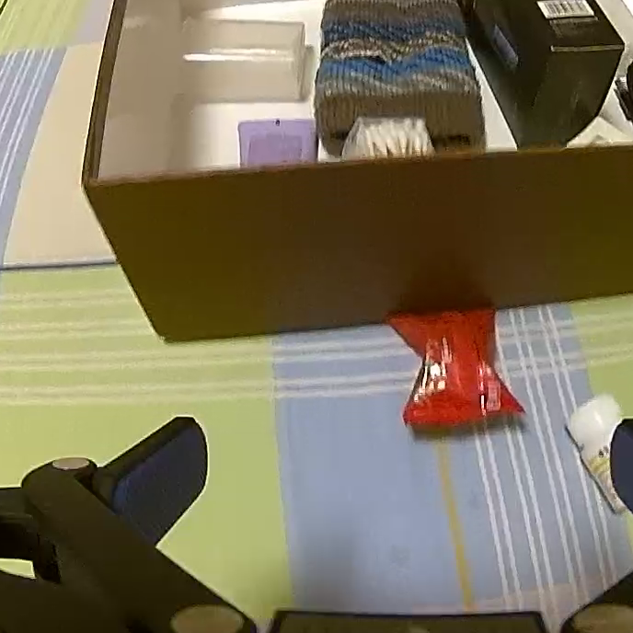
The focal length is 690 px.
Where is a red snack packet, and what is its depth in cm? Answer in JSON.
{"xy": [460, 388], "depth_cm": 28.0}
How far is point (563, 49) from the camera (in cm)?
31.7
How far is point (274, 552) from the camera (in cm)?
26.2
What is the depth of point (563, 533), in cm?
27.6
